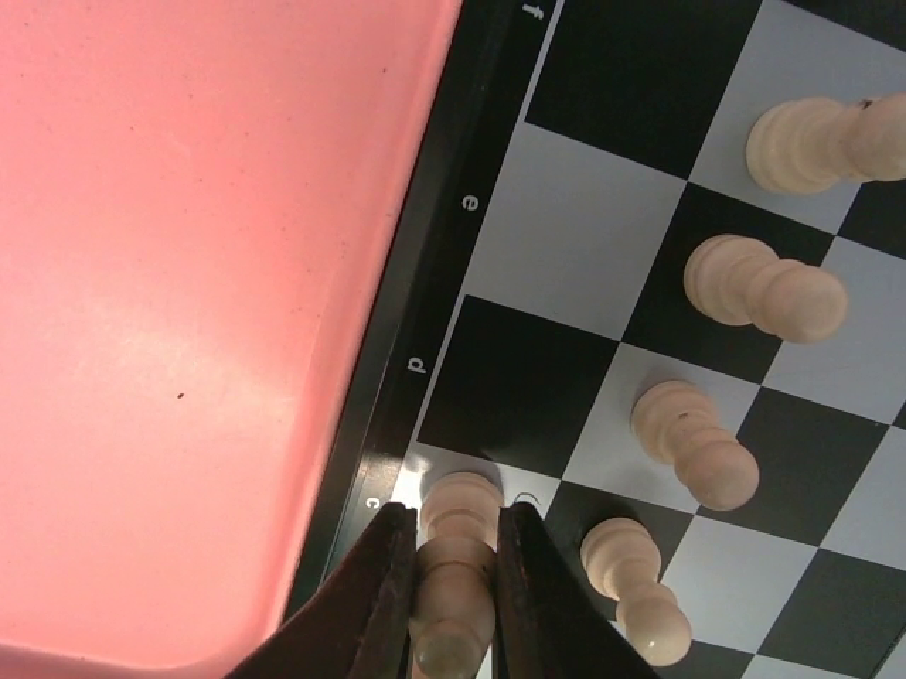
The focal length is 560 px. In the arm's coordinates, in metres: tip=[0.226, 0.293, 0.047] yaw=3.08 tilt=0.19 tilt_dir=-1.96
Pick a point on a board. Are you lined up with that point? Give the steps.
Board: at (551, 224)
Where the gripper would land: (459, 535)
Offset right in the picture: about 0.017 m
Offset up in the picture: about 0.052 m
Picture right, in the arm's axes = (cos(yaw), sin(yaw)) = (cos(3.08), sin(3.08)) = (-0.998, 0.062)
Picture up, in the arm's axes = (-sin(yaw), cos(yaw)) = (-0.062, -0.998)
Move = offset right * picture right + offset up * picture up = 0.017 * (-0.998, 0.062) + 0.052 * (-0.062, -0.998) = (-0.020, -0.051) m
Target = tip + move = (0.226, 0.293) + (-0.020, -0.051) = (0.206, 0.242) m
Length of the move = sqrt((-0.020)^2 + (-0.051)^2) = 0.055 m
Lined up (within 0.02 m)? 0.055 >= 0.02, so no
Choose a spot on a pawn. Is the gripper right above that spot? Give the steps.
Pawn: at (636, 587)
Where the gripper would land: (459, 535)
Offset right in the picture: about 0.033 m
Offset up in the picture: about -0.014 m
Picture right, in the arm's axes = (cos(yaw), sin(yaw)) = (cos(3.08), sin(3.08)) = (-0.998, 0.062)
Picture up, in the arm's axes = (-sin(yaw), cos(yaw)) = (-0.062, -0.998)
Move = offset right * picture right + offset up * picture up = 0.033 * (-0.998, 0.062) + (-0.014) * (-0.062, -0.998) = (-0.032, 0.016) m
Target = tip + move = (0.226, 0.293) + (-0.032, 0.016) = (0.194, 0.309) m
Length of the move = sqrt((-0.032)^2 + 0.016^2) = 0.036 m
Lined up (within 0.02 m)? 0.036 >= 0.02, so no
